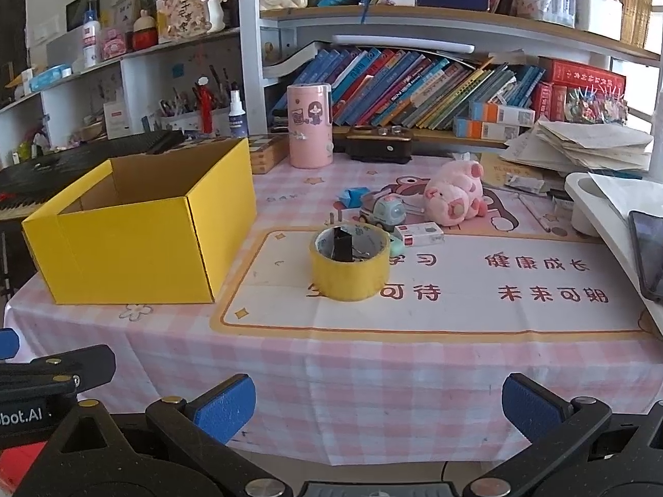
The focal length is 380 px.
What's the minimum gripper opening that fits around the pink plush pig at pixel (x=446, y=200) in centimeters? Write numbers in words.
=> Six centimetres
which one closer to camera, the pink plush pig at pixel (x=446, y=200) or the yellow-edged cardboard box at pixel (x=147, y=228)?
=> The yellow-edged cardboard box
Length of the straight line joining the pink plush pig at pixel (x=446, y=200) and the yellow-edged cardboard box at pixel (x=147, y=228) in centimeters? Write numbers in words.
=> Thirty-four centimetres
